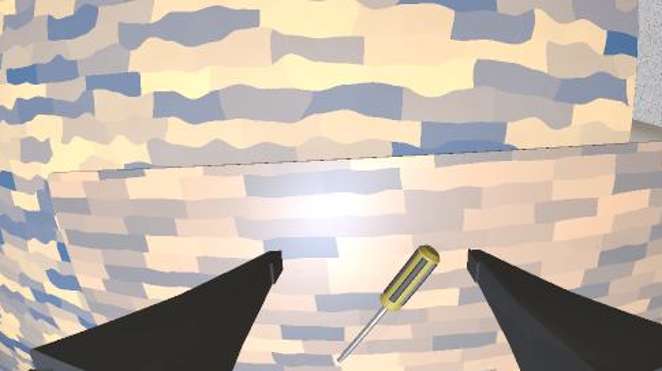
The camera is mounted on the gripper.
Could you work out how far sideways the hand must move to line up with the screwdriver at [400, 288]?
Approximately 1.9 cm right.

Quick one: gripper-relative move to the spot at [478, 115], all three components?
It's 7.2 cm right, 5.8 cm up and 11.3 cm forward.

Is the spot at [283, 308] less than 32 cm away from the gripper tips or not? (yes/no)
Yes

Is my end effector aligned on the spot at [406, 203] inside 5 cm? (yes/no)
Yes

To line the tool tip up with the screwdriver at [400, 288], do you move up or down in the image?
Head down to aim at the screwdriver at [400, 288].

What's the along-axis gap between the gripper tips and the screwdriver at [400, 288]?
That'd be 10.8 cm.

